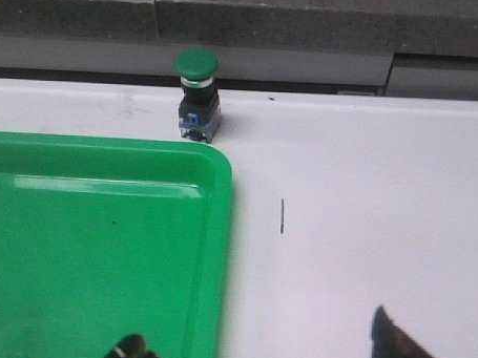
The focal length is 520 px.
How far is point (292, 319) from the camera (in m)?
0.371
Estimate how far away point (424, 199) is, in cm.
44.9
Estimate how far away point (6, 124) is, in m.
0.492
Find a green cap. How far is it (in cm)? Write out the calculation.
Pixel: (195, 65)
Opposite edges: (174, 65), (217, 65)
Size in the image = 217 − 174 = 43 px
Real size ≈ 3.6 cm
Distance from the camera = focal length × real size ÷ size in the image = 520 × 3.6 ÷ 43 = 43.5 cm
